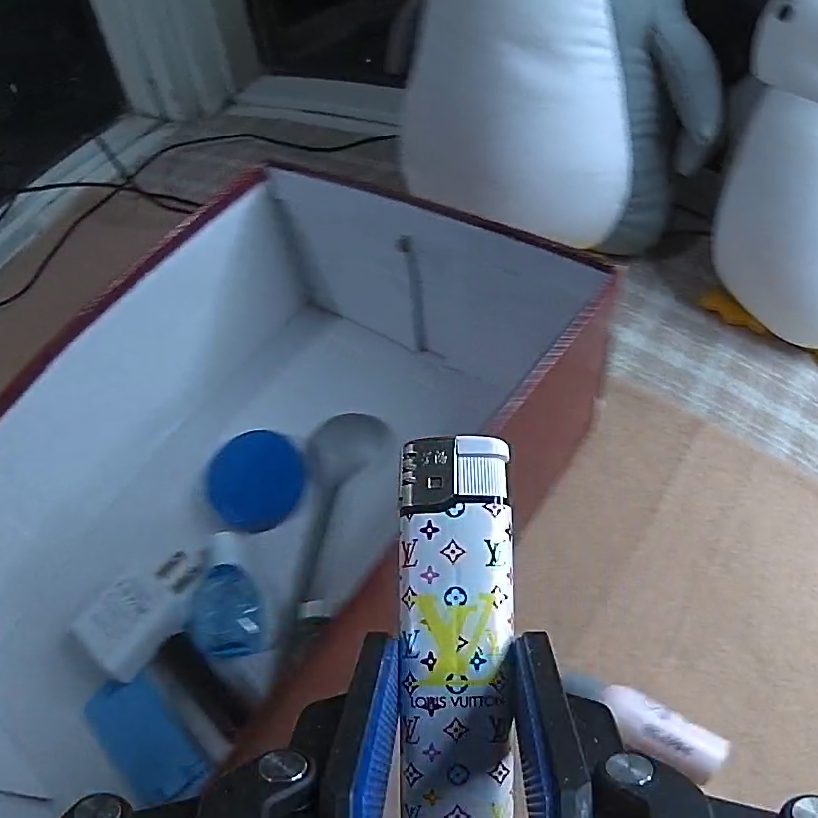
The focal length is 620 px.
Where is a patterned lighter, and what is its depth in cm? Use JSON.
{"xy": [453, 507], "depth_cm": 12.1}
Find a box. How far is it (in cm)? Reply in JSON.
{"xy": [304, 301], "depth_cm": 34.1}
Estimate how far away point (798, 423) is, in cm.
28.8
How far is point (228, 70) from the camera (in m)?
0.491
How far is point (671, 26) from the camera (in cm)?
22.9
